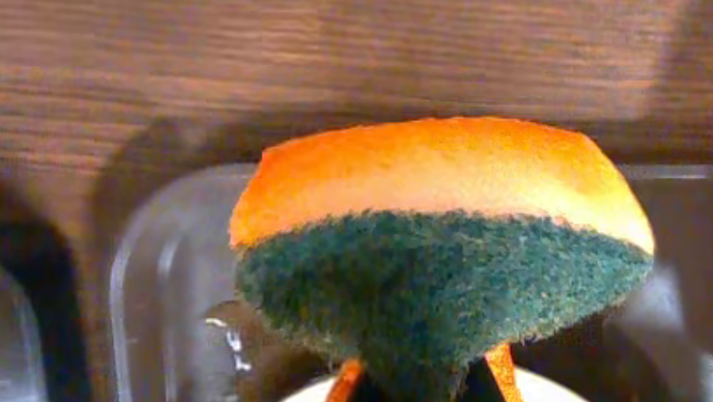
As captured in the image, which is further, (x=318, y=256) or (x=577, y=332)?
(x=577, y=332)

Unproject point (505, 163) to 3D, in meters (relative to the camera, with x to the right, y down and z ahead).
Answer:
(0.017, -0.004, 0.063)

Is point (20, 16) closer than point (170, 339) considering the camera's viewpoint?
Yes

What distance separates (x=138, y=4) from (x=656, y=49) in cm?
18.1

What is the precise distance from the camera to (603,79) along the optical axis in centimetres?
19.3

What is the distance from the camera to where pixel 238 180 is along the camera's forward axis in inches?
8.18

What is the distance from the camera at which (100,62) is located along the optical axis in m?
0.201

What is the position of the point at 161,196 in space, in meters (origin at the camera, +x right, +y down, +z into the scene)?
(-0.067, -0.002, 0.210)

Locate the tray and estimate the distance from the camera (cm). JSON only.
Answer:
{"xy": [170, 299], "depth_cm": 22.1}

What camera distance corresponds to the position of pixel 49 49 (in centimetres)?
20.1

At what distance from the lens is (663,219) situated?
205 mm

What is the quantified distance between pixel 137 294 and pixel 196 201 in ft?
0.137

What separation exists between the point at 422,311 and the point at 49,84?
0.606 feet

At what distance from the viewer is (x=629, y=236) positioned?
2.55 inches

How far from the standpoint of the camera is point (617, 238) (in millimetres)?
64

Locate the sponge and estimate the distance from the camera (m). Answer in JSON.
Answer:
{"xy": [439, 263], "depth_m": 0.062}

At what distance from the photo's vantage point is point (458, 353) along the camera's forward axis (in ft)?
0.233

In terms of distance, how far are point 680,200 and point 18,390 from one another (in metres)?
0.259
